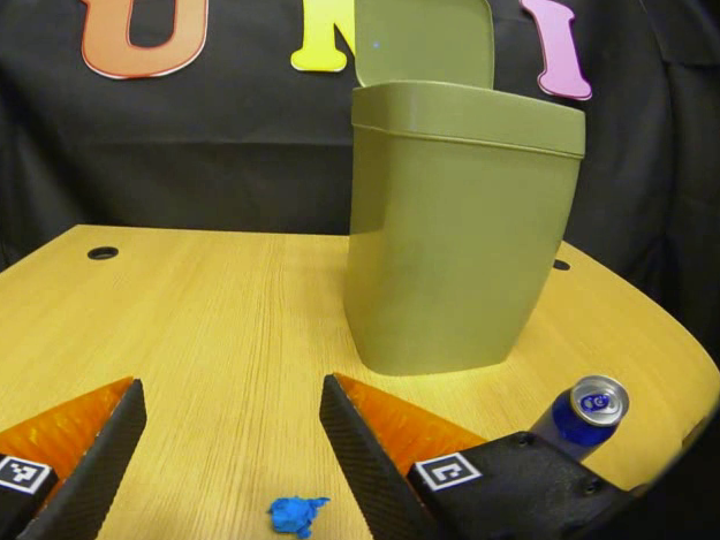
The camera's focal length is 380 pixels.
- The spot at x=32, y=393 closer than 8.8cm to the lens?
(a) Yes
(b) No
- (b)
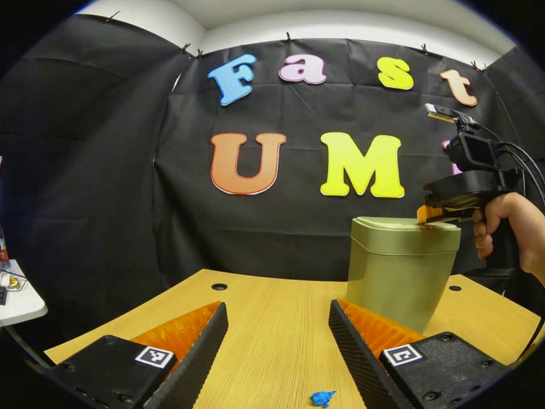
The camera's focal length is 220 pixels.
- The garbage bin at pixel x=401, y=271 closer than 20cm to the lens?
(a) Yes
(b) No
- (b)
